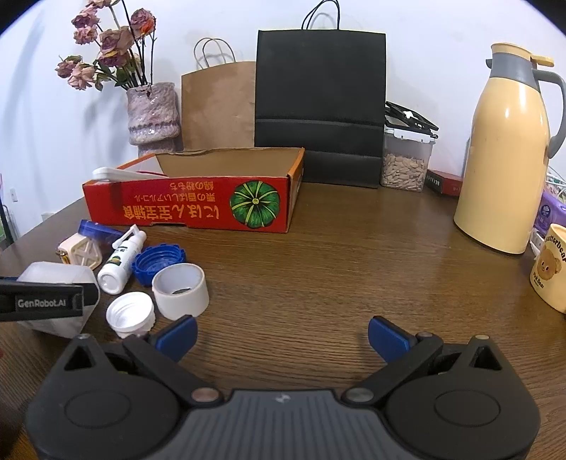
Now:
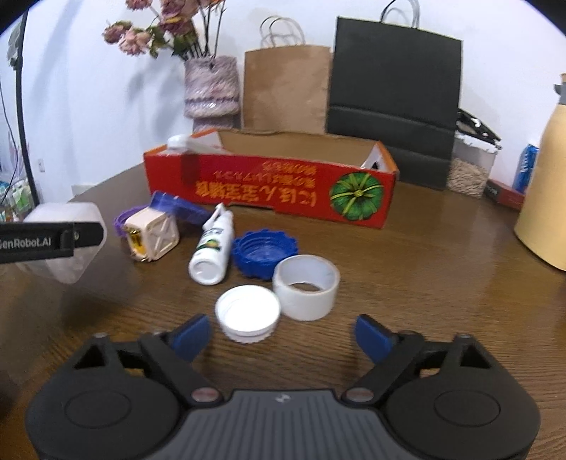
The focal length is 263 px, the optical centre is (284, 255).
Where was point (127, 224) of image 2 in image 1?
[59, 248]
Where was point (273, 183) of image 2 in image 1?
[181, 201]
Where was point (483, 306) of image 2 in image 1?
[385, 301]
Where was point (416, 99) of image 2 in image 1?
[340, 100]
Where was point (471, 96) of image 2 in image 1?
[403, 88]
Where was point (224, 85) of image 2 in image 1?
[161, 110]
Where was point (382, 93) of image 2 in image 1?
[304, 100]
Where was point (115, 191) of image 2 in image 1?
[67, 219]
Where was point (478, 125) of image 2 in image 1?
[409, 116]
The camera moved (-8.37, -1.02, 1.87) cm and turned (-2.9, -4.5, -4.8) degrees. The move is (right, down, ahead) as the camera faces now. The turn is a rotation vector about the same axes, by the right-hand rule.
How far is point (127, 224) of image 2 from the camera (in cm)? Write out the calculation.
Match in image 1: (59, 248)
Lens distortion: too large to triangulate
Estimated depth: about 20.6 cm
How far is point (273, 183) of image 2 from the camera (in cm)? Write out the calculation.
Match in image 1: (181, 201)
Lens distortion: too large to triangulate
Estimated depth: about 28.7 cm
